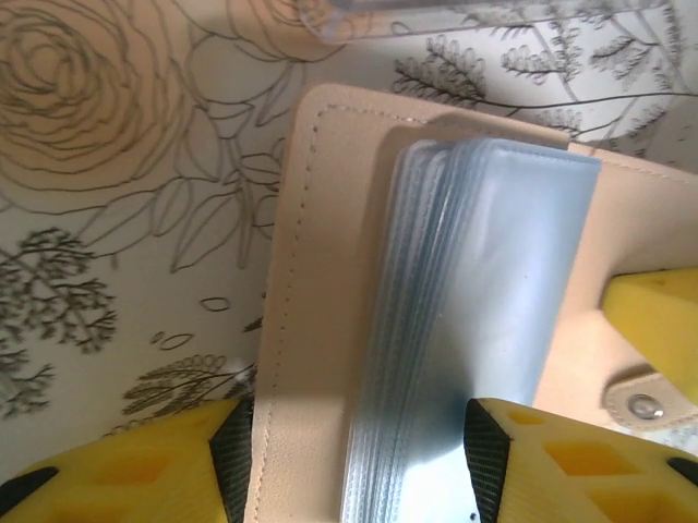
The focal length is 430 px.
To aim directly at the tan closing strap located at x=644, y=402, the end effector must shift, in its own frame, down.
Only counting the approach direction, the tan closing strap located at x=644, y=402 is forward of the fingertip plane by 47 mm.
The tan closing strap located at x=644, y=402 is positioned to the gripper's right.
